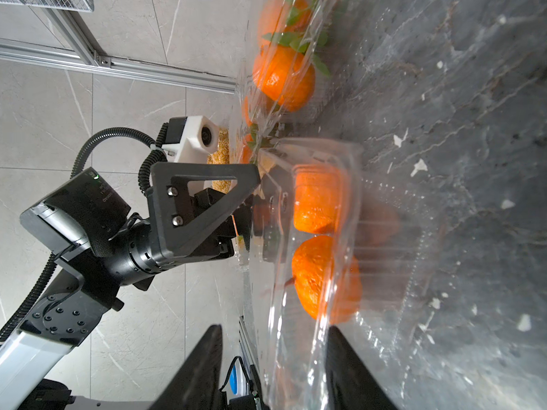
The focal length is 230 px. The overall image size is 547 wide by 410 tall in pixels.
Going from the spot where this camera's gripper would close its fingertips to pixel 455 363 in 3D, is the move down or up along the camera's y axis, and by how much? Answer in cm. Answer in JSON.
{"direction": "down", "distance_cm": 2.4}

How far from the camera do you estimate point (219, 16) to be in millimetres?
504

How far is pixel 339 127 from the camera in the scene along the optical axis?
0.21 meters

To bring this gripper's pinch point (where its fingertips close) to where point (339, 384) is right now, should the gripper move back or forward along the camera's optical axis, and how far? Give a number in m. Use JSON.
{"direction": "back", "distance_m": 0.017}

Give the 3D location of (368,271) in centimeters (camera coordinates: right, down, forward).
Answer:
(7.4, 4.8, 17.7)

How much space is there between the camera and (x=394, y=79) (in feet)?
0.51

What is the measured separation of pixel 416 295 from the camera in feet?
0.45

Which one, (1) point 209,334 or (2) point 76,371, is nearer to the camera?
(1) point 209,334

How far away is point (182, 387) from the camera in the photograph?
0.202 ft

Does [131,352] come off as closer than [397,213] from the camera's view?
No

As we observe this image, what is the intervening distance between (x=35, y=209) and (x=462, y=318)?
29.0 cm

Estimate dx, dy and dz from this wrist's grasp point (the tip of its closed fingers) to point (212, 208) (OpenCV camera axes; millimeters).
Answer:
(-44, -49, 65)

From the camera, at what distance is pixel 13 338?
0.21m

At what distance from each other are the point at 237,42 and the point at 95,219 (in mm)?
544

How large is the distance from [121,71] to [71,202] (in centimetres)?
64.4

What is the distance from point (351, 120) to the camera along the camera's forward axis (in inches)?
7.76

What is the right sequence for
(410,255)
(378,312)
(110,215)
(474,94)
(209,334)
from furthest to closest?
1. (110,215)
2. (378,312)
3. (410,255)
4. (474,94)
5. (209,334)

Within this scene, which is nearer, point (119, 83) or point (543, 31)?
point (543, 31)

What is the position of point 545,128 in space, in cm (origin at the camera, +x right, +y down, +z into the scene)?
(10.2, -2.7, 8.6)

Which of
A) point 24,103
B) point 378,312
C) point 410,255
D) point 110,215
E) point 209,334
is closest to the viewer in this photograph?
point 209,334

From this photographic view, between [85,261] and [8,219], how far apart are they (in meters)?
0.66

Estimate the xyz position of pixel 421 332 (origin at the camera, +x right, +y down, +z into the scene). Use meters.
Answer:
(0.087, 0.070, 0.134)

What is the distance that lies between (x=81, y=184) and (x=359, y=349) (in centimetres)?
27.2

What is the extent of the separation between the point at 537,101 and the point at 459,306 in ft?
0.29

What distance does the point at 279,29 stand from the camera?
0.569 ft

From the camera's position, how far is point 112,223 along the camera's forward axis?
22.1cm

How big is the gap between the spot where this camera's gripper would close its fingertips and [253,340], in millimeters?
545
